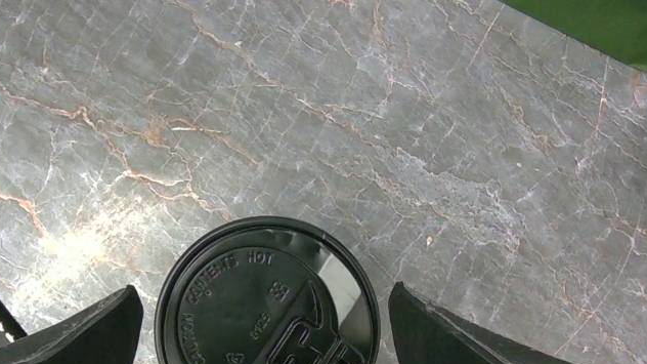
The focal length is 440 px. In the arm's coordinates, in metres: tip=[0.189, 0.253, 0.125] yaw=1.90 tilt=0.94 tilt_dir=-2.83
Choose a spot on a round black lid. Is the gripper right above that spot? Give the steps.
Round black lid: pixel (266, 328)
Where the gripper would land: (264, 297)
Offset right in the image ≈ 0.001 m
Offset up in the image ≈ -0.010 m
Image right, in the arm's axes = (cos(yaw), sin(yaw)) = (cos(1.90), sin(1.90)) = (-0.323, 0.946)
Image up, in the arm's axes = (-sin(yaw), cos(yaw)) = (-0.946, -0.323)
Move = offset right · image right + offset up · image up = 0.001 · (-0.323, 0.946) + (-0.010) · (-0.946, -0.323) = (0.009, 0.004) m
New position = tip + move = (0.189, 0.253) + (0.009, 0.004) = (0.198, 0.257) m
Length of the move = √(0.009² + 0.004²) = 0.010 m
Lined up (within 0.02 m)? 0.010 < 0.02, so yes
